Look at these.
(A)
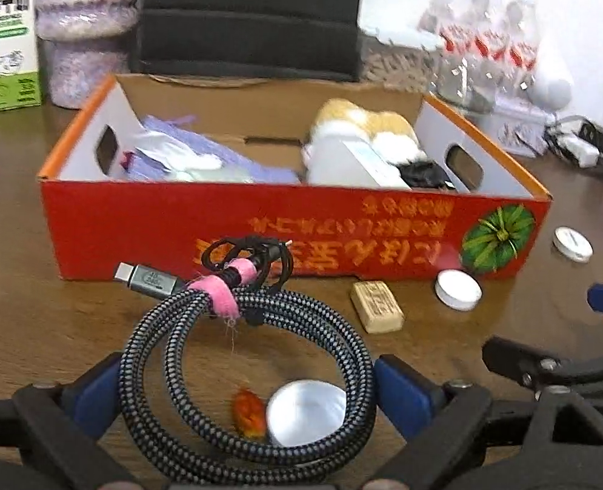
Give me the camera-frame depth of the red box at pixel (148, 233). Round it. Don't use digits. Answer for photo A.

ten inches

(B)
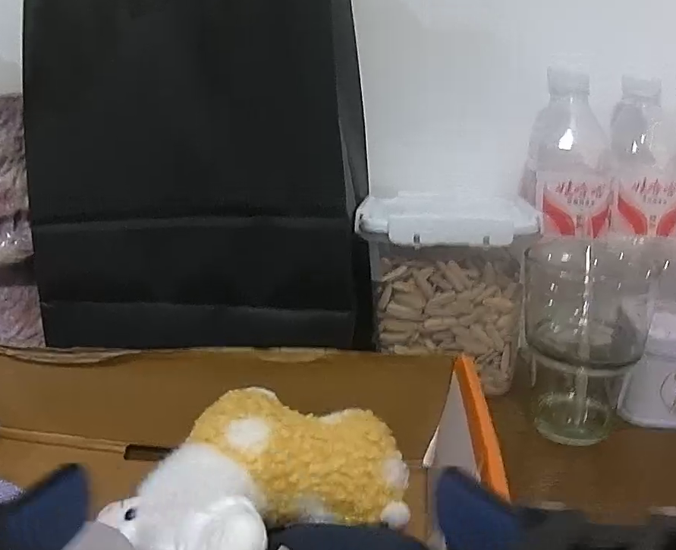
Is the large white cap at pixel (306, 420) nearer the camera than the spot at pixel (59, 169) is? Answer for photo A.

yes

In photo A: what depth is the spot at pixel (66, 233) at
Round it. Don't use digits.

nine inches

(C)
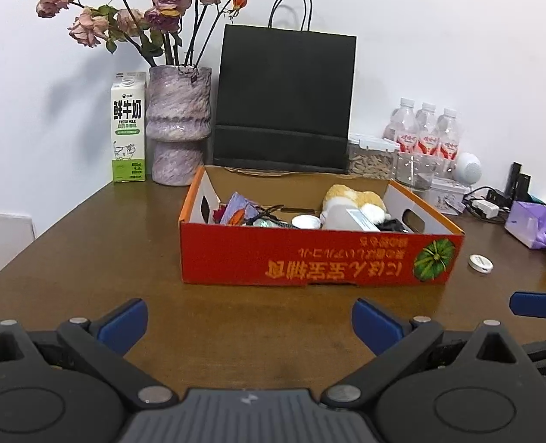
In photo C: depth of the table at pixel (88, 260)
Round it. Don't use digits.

fourteen inches

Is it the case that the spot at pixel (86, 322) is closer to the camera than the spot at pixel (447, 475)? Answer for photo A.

no

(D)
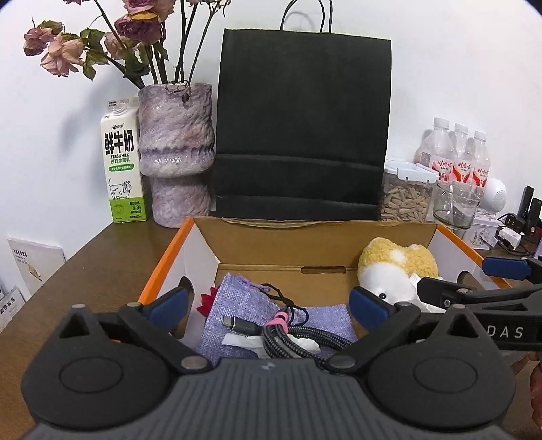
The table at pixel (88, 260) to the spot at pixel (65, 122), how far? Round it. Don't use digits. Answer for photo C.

twenty-one inches

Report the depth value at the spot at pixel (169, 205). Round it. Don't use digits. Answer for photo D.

sixteen inches

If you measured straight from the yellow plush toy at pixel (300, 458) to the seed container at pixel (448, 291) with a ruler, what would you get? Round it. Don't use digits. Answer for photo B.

seven inches

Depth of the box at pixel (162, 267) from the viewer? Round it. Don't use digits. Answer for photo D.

eight inches

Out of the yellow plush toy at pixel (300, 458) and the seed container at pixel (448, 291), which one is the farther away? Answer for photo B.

the seed container

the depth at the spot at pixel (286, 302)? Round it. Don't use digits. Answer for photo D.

nine inches

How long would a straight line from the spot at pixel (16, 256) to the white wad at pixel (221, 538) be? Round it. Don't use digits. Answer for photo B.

fourteen inches

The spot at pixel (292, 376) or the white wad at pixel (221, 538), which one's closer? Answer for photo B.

the white wad at pixel (221, 538)

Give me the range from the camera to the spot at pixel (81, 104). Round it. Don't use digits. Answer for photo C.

twenty-six inches

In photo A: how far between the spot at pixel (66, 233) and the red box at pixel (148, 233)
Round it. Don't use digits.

two inches

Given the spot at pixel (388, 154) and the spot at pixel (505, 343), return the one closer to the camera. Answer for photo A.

the spot at pixel (505, 343)

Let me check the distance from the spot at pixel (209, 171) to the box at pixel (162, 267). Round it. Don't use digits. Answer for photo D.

ten inches

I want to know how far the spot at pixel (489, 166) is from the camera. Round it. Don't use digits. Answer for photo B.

seventeen inches

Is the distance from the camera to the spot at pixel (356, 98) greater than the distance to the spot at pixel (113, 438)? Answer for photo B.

yes

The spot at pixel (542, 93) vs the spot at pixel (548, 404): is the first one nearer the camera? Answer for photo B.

no

